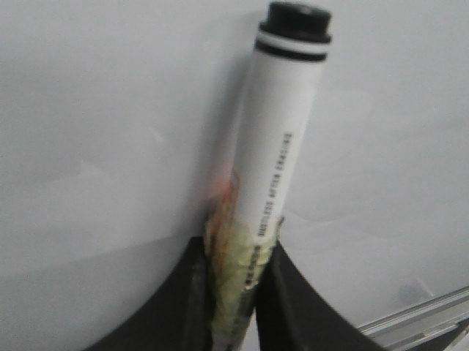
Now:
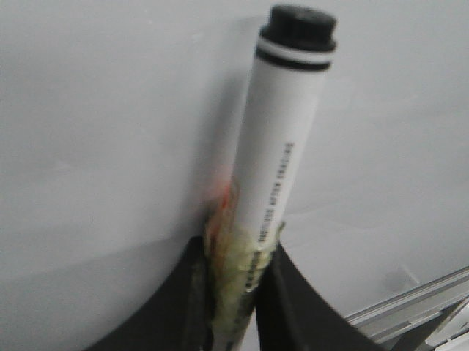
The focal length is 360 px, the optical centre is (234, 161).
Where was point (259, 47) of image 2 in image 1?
moved
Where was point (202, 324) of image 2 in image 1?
on the gripper
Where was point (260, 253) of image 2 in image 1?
moved
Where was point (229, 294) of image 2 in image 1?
moved
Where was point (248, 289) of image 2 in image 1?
moved
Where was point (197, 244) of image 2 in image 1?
on the gripper
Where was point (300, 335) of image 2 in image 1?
on the gripper
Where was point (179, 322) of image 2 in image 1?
on the gripper
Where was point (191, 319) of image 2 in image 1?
on the gripper
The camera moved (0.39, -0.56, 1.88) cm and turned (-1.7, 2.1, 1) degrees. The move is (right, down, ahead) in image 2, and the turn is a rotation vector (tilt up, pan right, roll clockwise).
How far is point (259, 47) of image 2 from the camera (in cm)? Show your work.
Match in image 1: it moved, so can't triangulate
Estimated depth ~ 7.2 cm
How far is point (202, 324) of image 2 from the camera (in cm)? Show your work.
Match in image 1: it moves with the camera, so can't triangulate
Estimated depth ~ 8.3 cm
